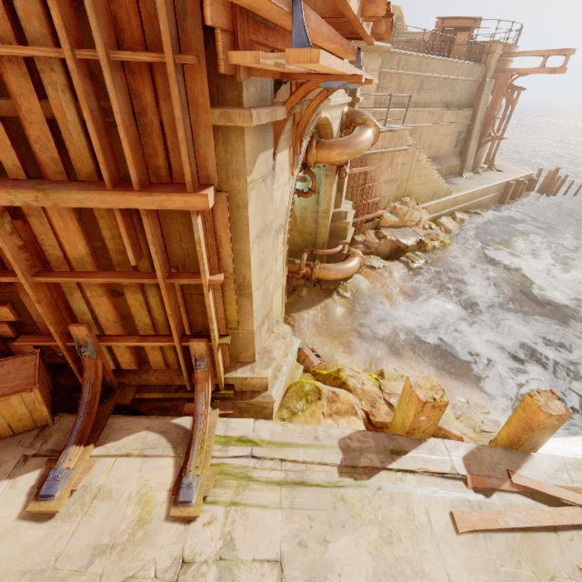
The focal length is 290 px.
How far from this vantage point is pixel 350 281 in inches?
409

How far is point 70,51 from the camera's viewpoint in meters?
1.85

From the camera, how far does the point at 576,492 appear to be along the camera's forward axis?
405 centimetres

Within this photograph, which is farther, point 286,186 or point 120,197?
point 286,186

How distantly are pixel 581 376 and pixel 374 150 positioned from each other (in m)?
9.51

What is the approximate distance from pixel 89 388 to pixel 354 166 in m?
9.84

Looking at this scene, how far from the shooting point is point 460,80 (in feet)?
52.6

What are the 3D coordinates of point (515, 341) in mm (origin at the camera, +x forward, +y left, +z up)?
(9602, -7396, -1665)

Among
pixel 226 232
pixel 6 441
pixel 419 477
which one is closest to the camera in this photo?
pixel 226 232

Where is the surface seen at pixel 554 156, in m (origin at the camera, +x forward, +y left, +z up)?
(42.50, -38.45, 19.59)

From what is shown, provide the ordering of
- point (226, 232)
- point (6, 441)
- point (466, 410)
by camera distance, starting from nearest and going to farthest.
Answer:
1. point (226, 232)
2. point (6, 441)
3. point (466, 410)

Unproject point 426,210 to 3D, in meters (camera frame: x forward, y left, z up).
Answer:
(14.55, -6.80, 4.02)

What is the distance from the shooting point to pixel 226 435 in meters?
3.60

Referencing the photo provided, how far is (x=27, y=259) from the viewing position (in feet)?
9.21

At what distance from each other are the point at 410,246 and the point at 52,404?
12.3m

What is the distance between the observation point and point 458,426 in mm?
5566

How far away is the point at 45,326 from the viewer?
3.42 meters

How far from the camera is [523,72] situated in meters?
16.5

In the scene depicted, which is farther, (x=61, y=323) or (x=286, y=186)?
(x=286, y=186)

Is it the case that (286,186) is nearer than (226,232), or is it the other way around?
(226,232)

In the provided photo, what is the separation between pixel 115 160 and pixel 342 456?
13.1 feet

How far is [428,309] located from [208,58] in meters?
10.0

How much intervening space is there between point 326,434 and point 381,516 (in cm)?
103
